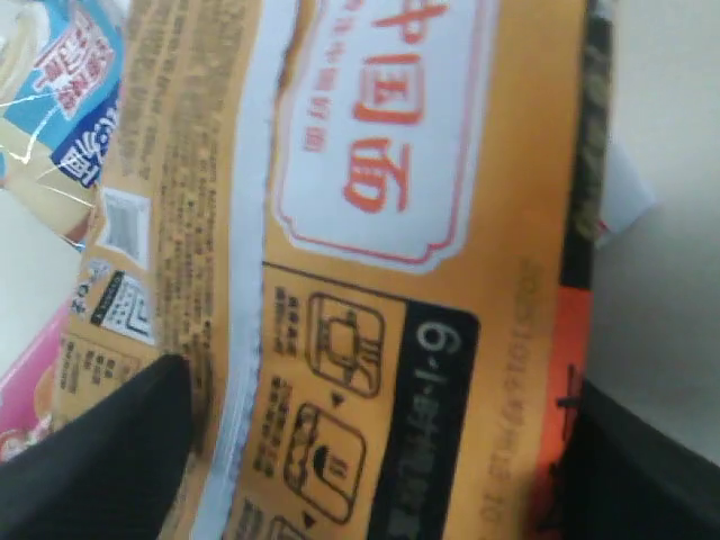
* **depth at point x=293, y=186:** 11.0cm.
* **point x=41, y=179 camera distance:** 27.5cm.
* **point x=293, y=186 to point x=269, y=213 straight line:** 0.8cm.
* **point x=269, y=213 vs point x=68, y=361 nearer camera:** Point x=269, y=213.
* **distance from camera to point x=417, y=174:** 9.5cm.
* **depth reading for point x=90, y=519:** 7.2cm.
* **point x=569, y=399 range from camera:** 8.5cm.
